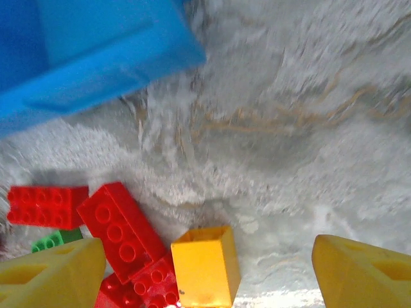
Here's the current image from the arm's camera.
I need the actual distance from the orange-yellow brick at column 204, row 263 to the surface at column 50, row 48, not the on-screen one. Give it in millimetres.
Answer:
216
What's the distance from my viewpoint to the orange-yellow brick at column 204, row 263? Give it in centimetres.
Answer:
14.5
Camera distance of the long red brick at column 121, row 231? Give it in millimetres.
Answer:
175
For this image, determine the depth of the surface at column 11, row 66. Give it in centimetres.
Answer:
18.3
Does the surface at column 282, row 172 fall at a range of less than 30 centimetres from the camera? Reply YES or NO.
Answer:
YES
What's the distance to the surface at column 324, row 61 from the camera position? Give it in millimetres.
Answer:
155
